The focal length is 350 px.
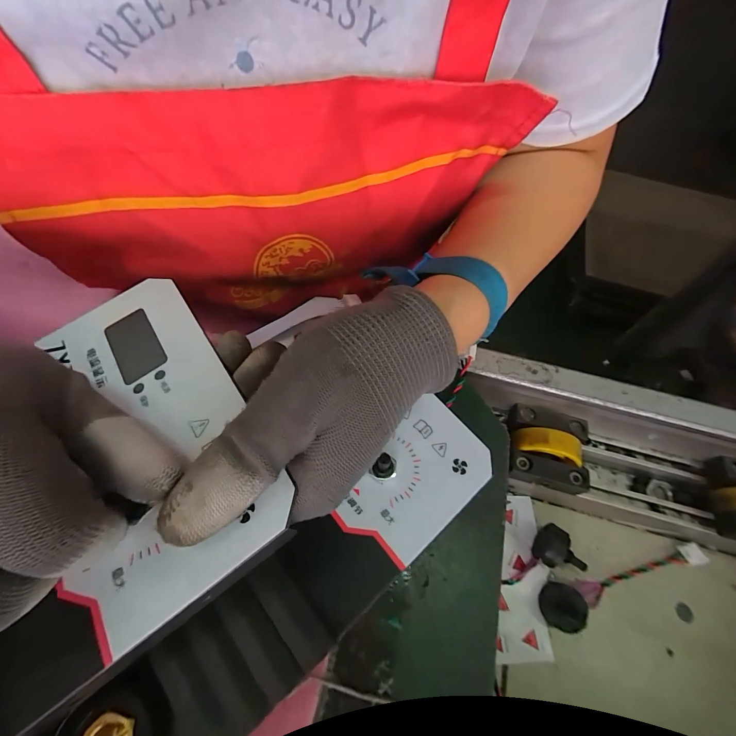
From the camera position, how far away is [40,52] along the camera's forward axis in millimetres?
139

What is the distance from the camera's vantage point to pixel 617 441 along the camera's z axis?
0.268 metres

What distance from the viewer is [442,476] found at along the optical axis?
7.08 inches

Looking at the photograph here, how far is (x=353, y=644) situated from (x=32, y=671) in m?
0.119

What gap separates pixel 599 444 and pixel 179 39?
34.6 cm

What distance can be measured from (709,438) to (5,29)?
0.418m

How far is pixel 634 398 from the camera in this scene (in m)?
0.240

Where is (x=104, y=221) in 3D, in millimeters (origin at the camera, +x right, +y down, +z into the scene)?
(-128, -71, 172)

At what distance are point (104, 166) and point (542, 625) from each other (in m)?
0.366

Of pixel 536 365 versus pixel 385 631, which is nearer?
pixel 385 631

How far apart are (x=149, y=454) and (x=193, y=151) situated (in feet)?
0.441

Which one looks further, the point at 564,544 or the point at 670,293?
the point at 670,293

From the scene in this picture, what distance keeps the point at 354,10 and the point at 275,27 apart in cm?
3.4

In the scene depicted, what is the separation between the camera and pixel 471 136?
0.622ft

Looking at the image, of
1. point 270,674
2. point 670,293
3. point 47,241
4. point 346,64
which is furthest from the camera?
point 670,293

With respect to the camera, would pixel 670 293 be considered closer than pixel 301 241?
No

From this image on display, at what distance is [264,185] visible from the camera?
170 millimetres

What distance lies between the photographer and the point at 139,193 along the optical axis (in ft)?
0.545

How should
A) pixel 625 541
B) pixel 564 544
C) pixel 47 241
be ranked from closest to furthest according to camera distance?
pixel 47 241 → pixel 564 544 → pixel 625 541

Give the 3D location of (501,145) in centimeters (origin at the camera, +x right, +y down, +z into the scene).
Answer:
(7.6, -12.6, 20.0)

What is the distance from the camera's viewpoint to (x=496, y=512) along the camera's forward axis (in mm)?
200

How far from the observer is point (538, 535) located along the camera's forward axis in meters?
0.267

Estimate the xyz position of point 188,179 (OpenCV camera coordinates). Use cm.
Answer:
(-8.5, -8.9, 16.7)
